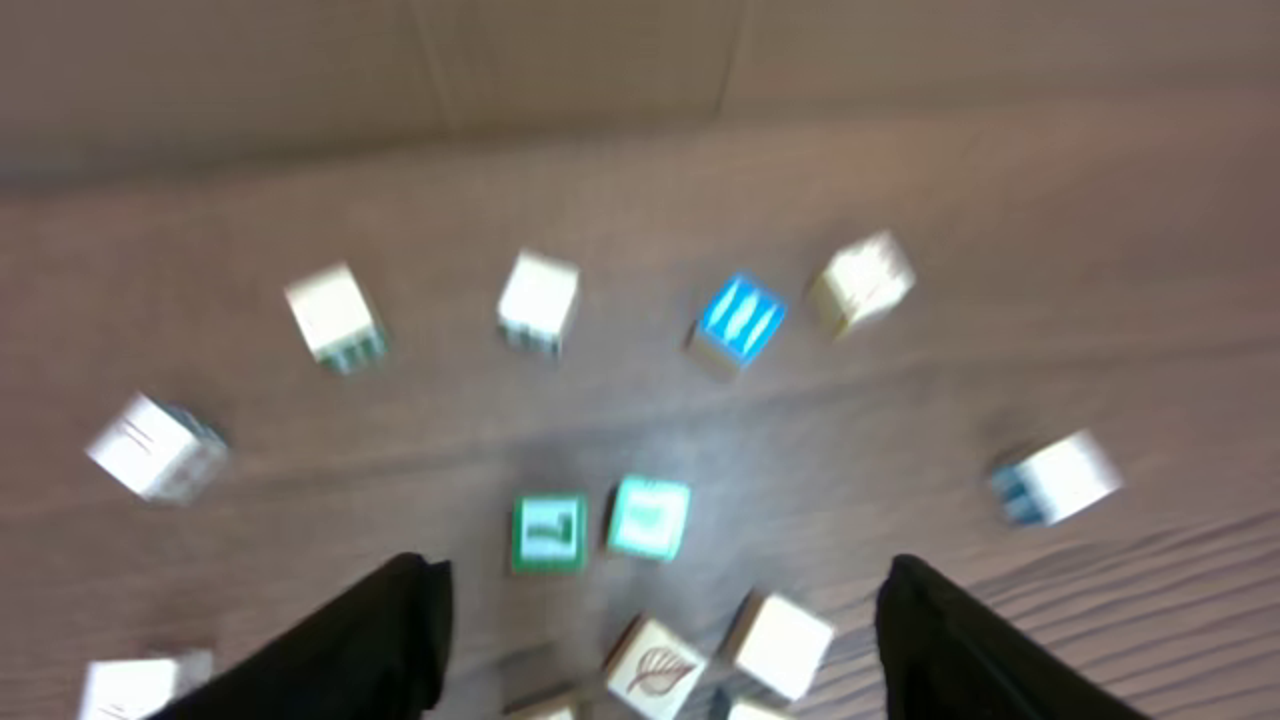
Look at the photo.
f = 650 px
Can you estimate how wide the green-edged cube located at (549, 529) actually is? Answer in a sentence. Width-wise, the green-edged cube located at (549, 529) comes in at 1.2 inches.
How far away from the viewer does the drawn fruit located at (665, 669) sit? Answer in a sentence. The drawn fruit located at (665, 669) sits 10.0 inches from the camera.
Can you tell how far the green-edged cube located at (549, 529) is from the camera? Answer in a sentence. Relative to the camera, the green-edged cube located at (549, 529) sits at a depth of 10.5 inches.
